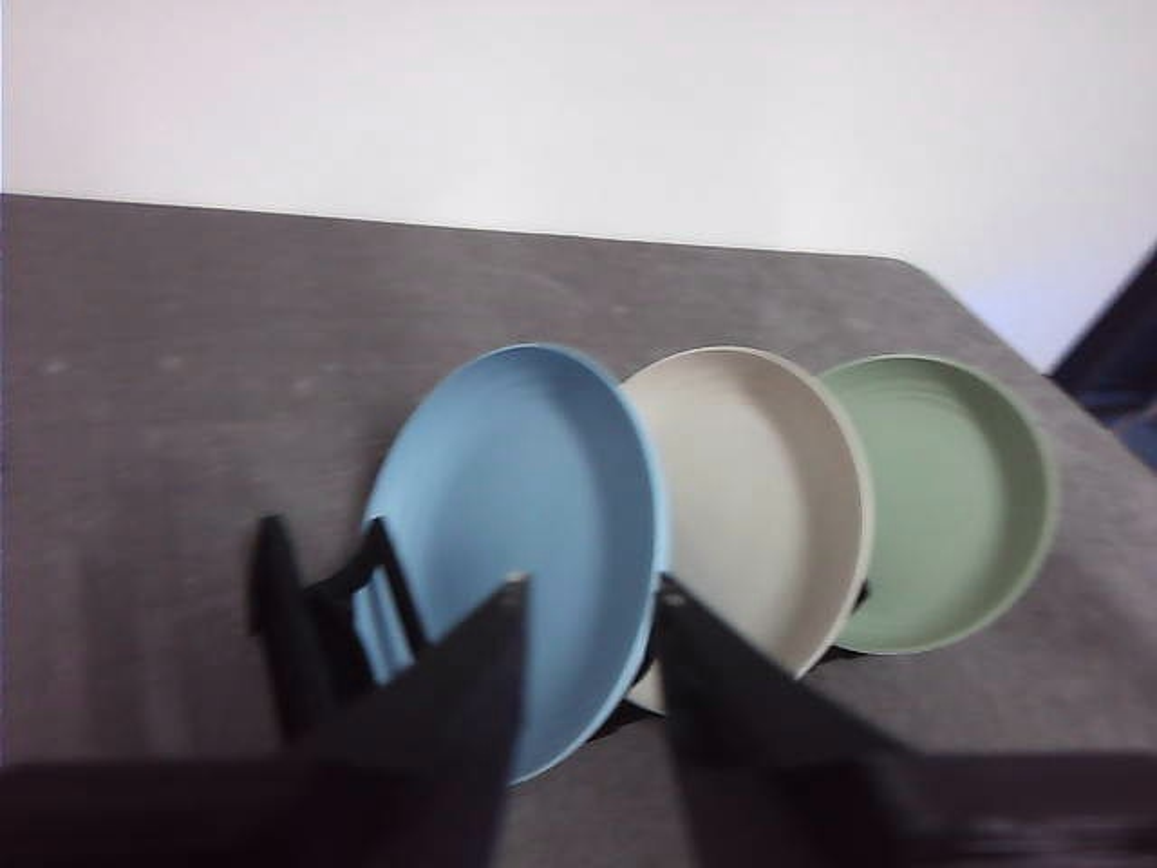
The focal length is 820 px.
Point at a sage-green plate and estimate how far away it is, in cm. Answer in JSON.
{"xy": [959, 456], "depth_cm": 53.9}
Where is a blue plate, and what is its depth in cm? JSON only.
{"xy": [525, 469], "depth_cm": 41.7}
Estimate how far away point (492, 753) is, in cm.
10.4
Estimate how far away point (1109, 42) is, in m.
1.021
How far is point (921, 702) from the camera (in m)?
0.553
